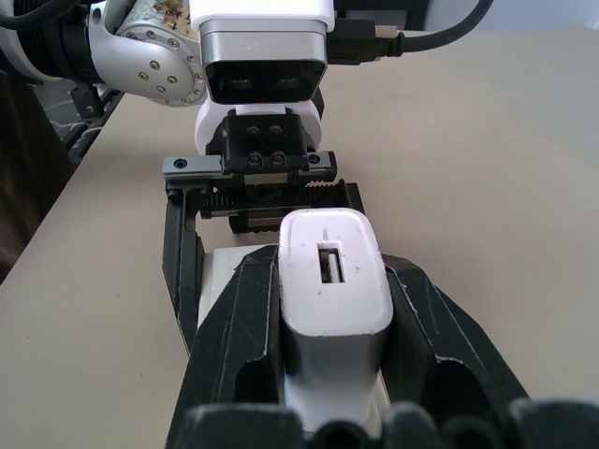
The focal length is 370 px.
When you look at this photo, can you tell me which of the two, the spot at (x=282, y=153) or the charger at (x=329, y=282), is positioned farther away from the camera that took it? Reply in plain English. Depth comparison of the spot at (x=282, y=153) and the charger at (x=329, y=282): the farther is the spot at (x=282, y=153).
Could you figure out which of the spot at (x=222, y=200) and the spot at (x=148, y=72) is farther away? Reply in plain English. Comparing the spot at (x=148, y=72) and the spot at (x=222, y=200), the more distant object is the spot at (x=148, y=72).
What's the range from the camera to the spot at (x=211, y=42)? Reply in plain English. The spot at (x=211, y=42) has a depth from the camera of 0.109 m.
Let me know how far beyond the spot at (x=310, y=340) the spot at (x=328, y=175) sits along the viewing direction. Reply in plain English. The distance from the camera to the spot at (x=328, y=175) minus the distance to the spot at (x=310, y=340) comes out to 0.105 m.
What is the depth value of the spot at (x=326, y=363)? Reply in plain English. The spot at (x=326, y=363) sits 0.073 m from the camera.
